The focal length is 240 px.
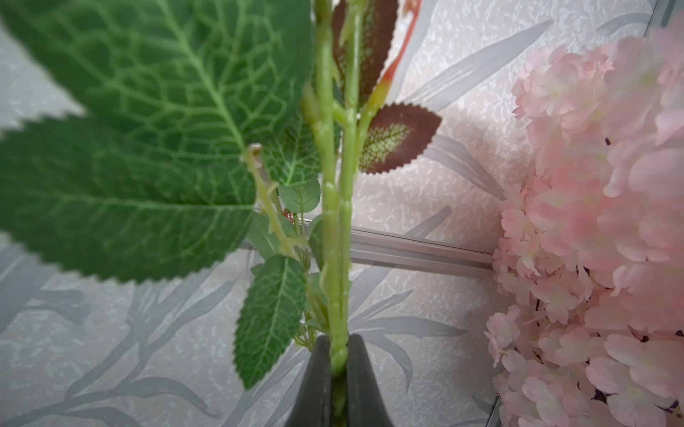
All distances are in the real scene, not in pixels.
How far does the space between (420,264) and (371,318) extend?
0.355ft

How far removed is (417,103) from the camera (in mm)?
308

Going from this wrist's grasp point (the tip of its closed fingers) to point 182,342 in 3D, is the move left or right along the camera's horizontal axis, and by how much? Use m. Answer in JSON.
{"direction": "left", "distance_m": 0.193}

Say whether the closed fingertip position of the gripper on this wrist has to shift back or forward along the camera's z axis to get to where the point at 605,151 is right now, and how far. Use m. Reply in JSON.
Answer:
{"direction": "forward", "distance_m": 0.064}

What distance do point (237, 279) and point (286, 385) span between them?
0.582ft

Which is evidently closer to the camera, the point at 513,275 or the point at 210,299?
the point at 210,299

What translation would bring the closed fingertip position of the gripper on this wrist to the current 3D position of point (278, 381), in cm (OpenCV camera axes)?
(-9.0, 17.7, 24.8)

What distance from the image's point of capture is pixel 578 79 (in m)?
0.194

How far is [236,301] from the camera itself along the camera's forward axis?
0.300 metres

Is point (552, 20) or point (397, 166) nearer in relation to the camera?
point (397, 166)

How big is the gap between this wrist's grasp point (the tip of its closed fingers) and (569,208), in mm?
216

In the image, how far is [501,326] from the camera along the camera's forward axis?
304mm

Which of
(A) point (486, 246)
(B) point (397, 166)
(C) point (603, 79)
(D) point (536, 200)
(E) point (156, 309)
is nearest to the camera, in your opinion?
(B) point (397, 166)

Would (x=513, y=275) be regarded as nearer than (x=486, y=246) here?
Yes

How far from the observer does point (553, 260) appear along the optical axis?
0.811 feet

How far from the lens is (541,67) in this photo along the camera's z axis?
0.690 feet

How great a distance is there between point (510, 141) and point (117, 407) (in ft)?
2.033

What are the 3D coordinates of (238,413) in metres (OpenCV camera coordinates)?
(-0.143, 0.265, 0.335)

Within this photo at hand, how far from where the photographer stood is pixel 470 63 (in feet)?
1.036

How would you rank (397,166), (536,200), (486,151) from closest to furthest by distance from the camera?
(397,166), (536,200), (486,151)

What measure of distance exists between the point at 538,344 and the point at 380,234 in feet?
0.664

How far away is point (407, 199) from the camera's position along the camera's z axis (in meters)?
0.337

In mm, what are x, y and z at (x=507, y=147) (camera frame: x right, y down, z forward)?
(255, -94, 365)

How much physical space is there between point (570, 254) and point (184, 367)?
428 millimetres

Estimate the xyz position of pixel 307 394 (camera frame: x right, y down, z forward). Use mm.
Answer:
(-9, 46, 65)

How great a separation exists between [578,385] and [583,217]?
158 millimetres

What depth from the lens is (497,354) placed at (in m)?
0.292
